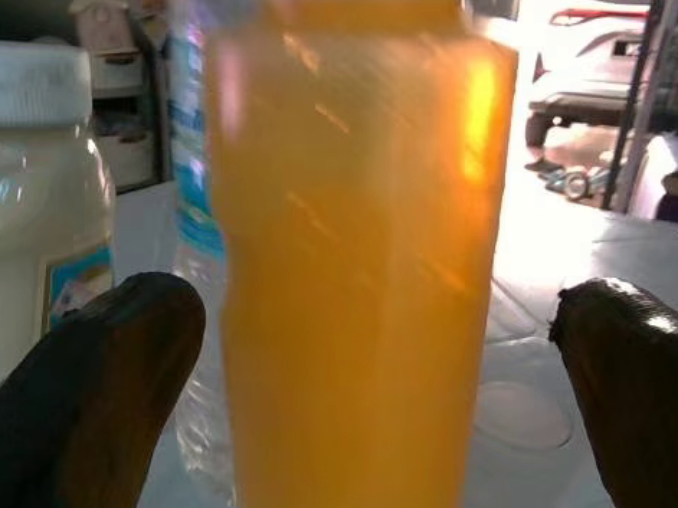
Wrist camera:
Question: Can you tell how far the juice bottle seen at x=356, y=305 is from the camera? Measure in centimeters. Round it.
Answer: 9

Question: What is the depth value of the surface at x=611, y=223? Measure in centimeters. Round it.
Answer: 59

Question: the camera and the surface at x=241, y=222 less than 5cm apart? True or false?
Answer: false

